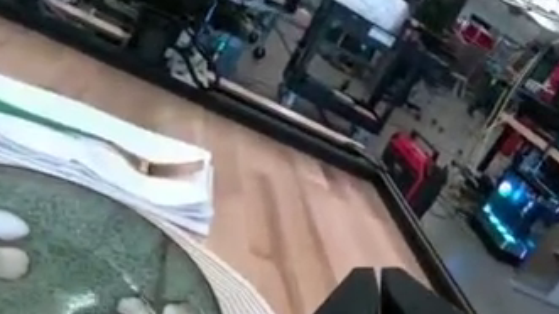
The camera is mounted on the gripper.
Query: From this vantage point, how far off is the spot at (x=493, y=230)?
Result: Approximately 389.0 cm.
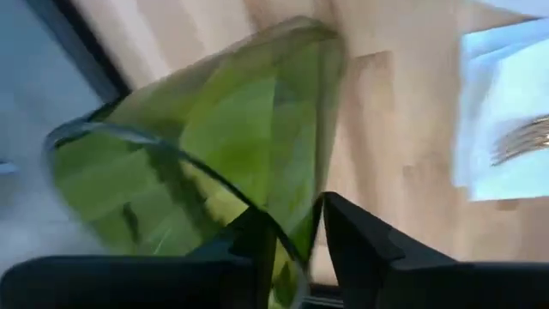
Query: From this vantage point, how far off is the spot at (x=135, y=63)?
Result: Approximately 24.8 cm.
